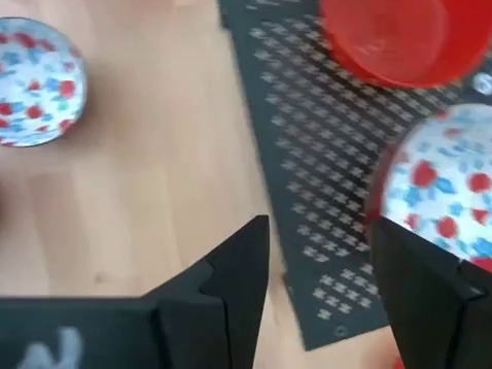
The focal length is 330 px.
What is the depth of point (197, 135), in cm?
38.3
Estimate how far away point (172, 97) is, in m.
0.38
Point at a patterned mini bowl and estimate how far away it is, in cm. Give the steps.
Position in the image: (22, 64)
Opposite edges: (23, 19), (23, 146)
Span in pixels = 146 - 19 = 127 px
Real span ≈ 12.0 cm
Depth = focal length · real span / span in pixels = 330 · 12.0 / 127 = 31.2 cm
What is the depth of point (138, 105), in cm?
37.4
